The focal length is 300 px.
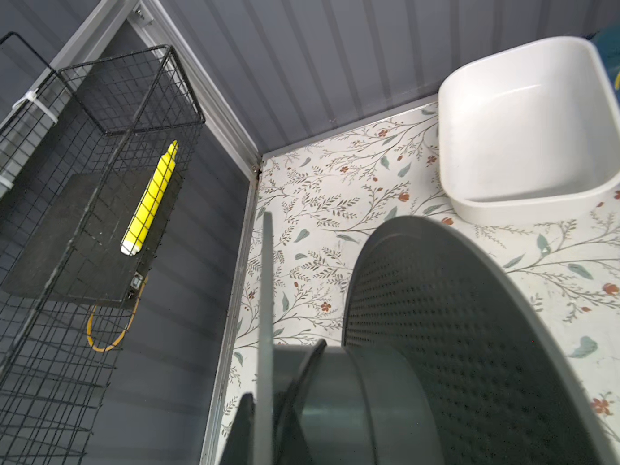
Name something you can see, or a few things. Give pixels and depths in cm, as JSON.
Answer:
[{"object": "reel", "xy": [461, 364], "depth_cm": 10.2}]

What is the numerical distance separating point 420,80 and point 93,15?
1.763 feet

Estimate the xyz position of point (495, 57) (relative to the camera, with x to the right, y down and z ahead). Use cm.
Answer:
(25.8, -23.2, 48.0)

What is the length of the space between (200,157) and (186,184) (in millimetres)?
75

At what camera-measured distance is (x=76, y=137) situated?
331 millimetres

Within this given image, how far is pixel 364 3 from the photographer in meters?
0.492

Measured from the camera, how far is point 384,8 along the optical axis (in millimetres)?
499

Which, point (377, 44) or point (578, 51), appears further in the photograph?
point (377, 44)

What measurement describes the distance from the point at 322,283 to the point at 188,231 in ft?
0.800

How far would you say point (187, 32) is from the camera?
51.5cm

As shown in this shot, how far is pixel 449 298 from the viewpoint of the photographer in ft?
0.365

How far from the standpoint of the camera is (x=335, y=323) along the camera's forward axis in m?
0.439

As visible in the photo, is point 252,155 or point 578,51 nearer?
point 578,51

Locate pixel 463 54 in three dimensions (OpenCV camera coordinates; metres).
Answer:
(0.251, -0.280, 0.558)

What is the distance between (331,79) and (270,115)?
146mm

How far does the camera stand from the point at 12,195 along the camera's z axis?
0.847 ft

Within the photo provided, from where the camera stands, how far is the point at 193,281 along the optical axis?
1.635 feet

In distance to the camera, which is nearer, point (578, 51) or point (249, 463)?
point (249, 463)
